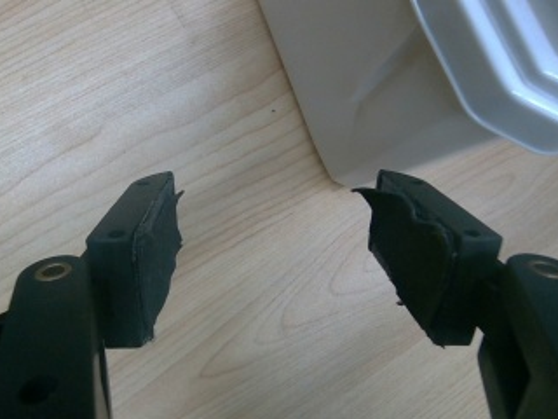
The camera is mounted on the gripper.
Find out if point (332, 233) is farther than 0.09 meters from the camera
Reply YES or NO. YES
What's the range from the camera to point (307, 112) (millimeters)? 190 millimeters
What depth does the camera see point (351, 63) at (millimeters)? 137 millimeters
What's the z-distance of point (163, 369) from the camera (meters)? 0.179 meters
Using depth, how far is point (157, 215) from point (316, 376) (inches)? 5.6 inches
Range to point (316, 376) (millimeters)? 193 millimeters
